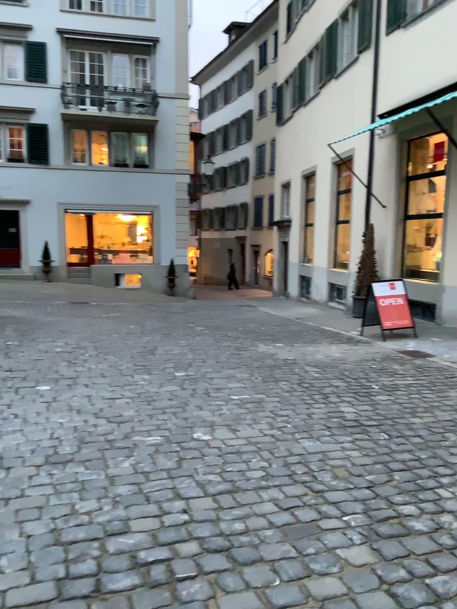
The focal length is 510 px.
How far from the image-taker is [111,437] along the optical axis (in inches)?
133

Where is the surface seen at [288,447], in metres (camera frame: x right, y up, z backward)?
(0.40, -0.99, -3.37)

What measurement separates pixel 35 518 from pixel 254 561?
103 cm

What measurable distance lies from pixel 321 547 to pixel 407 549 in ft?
1.26

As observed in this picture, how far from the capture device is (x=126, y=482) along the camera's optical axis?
274cm

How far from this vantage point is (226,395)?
4527mm

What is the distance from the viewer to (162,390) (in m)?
4.57

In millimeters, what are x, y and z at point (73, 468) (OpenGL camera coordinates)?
(-875, -973, -2881)

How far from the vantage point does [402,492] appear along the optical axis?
2766 mm

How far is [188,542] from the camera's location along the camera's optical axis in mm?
2199

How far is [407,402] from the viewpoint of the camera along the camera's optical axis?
448cm

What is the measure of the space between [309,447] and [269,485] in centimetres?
66

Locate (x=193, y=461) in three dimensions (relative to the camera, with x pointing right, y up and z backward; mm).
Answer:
(-210, -993, -3068)

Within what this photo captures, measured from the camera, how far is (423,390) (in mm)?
4859

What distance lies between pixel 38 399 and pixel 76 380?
0.63 meters

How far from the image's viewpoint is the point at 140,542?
7.16 ft
